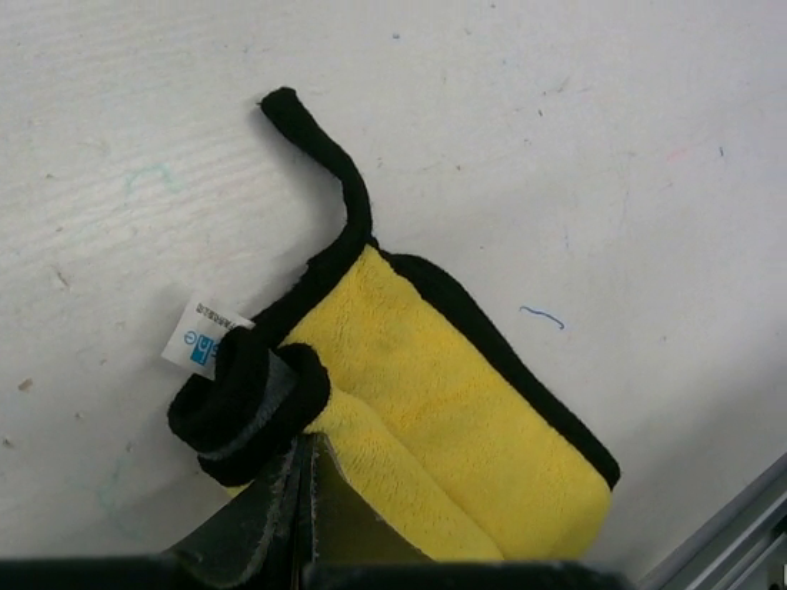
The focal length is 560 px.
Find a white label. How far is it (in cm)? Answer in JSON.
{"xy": [192, 349], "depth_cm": 16.2}
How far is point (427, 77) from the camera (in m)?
0.191
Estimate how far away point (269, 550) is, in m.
0.074
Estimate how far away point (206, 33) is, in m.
0.160
